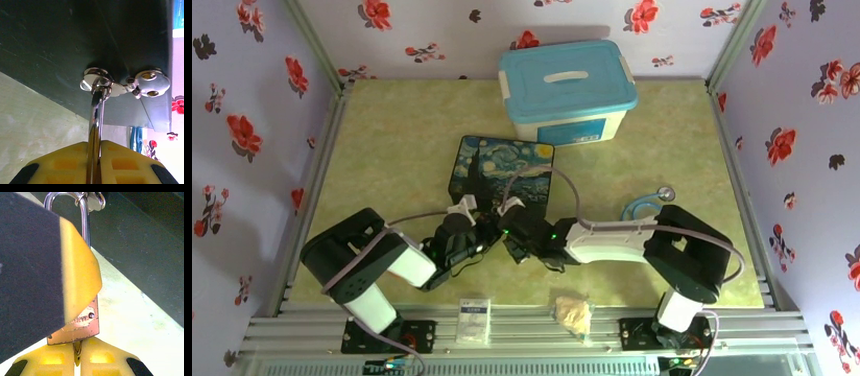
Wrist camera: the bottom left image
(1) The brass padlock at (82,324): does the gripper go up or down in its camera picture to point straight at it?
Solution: Up.
